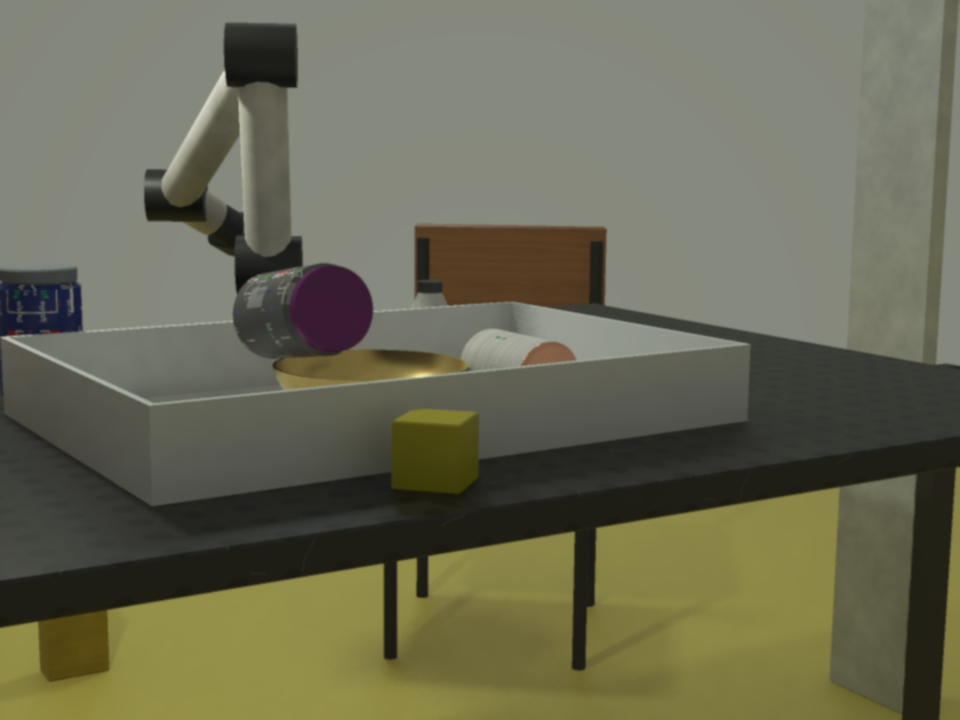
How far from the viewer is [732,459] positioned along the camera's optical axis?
1173 millimetres

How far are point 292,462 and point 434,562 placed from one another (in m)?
2.376

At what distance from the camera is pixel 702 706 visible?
2.553 m

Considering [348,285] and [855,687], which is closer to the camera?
[348,285]

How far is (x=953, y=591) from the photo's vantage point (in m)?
3.223

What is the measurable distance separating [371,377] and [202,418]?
402 millimetres

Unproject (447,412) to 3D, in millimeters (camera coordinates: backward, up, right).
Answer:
(-1085, -41, -26)

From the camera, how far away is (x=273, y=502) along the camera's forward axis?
1021 millimetres

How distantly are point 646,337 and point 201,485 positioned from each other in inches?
22.72

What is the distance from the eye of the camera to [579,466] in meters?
1.142

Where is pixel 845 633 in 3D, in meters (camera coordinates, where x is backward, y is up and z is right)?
(-2.628, -0.522, 0.698)

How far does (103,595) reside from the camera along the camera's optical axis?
2.851ft

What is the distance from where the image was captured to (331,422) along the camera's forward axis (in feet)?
3.546

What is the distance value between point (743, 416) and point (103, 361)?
63.6cm

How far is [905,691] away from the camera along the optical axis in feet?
7.928

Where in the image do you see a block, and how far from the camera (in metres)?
[435,451], 1.045 metres

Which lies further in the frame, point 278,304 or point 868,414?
point 868,414

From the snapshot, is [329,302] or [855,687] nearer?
[329,302]
